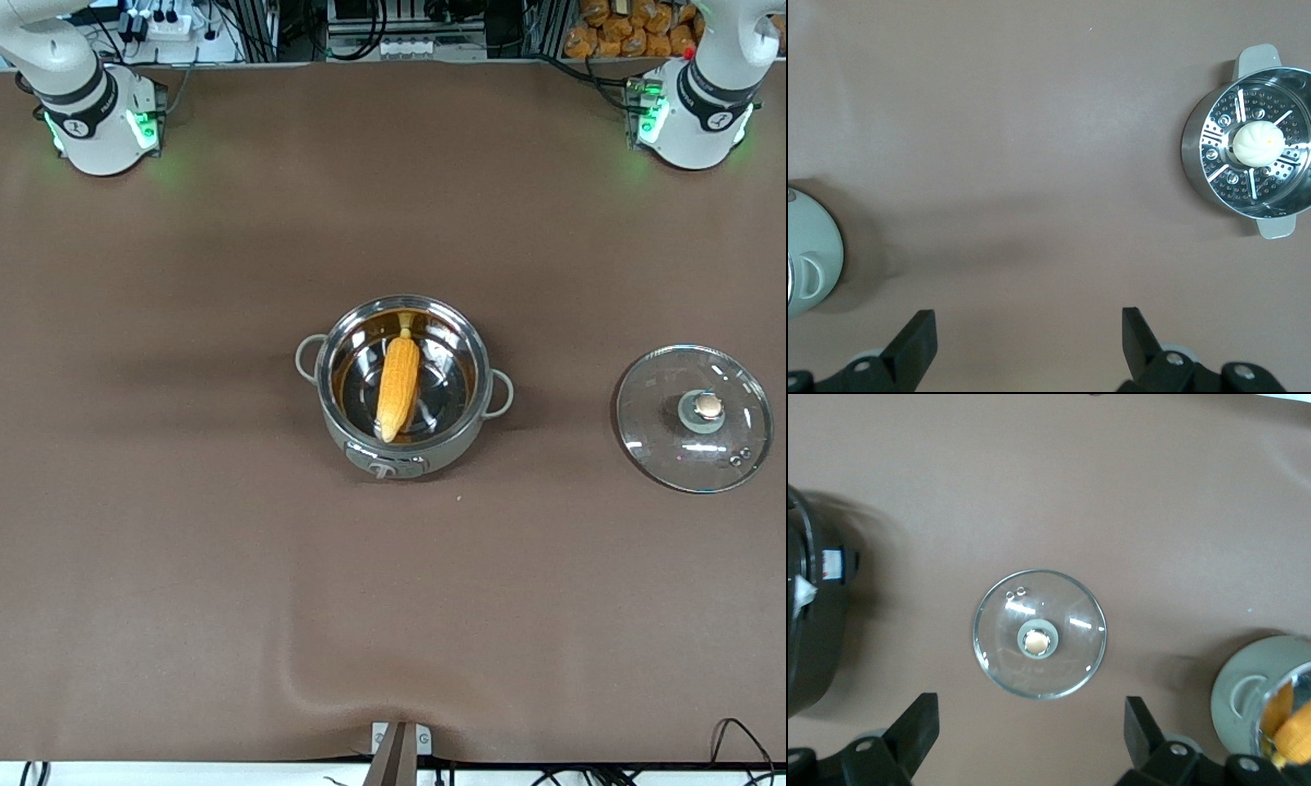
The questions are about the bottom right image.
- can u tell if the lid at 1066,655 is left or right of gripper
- I'd say right.
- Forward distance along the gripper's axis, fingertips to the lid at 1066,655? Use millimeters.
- About 410 mm, forward only.
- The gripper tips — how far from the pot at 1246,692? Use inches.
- My estimate: 17.3 in.
